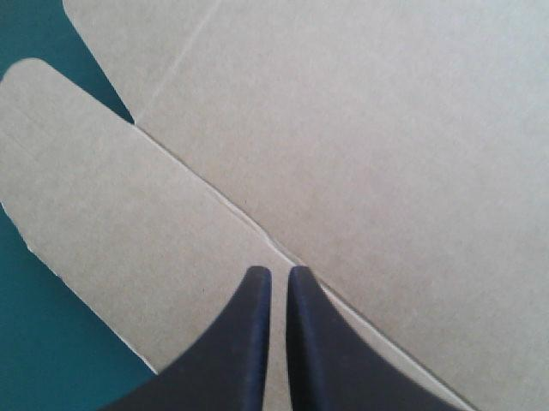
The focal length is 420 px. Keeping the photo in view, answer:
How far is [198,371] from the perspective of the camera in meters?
0.07

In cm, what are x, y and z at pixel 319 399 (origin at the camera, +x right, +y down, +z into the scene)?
(0.7, 3.1, 6.2)

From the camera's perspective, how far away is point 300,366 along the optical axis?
0.271 feet

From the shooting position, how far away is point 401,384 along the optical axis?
0.221 feet

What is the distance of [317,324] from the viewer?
3.42 inches

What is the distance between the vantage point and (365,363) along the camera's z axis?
0.241ft

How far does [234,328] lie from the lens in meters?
0.09

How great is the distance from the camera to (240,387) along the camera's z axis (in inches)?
2.55

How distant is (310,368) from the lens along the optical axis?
0.07 m

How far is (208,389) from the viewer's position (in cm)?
6.4
